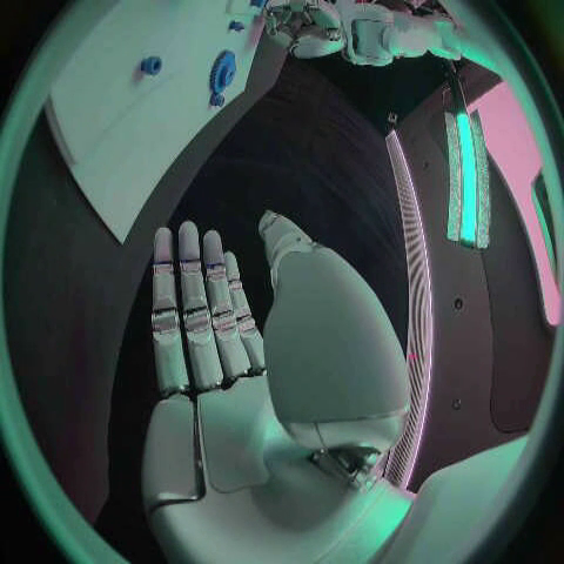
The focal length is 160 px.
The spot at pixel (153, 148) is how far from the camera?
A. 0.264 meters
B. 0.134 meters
B.
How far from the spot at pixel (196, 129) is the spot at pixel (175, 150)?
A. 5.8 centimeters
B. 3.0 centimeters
A.
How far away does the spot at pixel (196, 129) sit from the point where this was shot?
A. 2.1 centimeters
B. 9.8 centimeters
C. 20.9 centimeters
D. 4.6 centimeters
C.
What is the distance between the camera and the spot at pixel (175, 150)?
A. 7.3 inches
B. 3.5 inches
A.
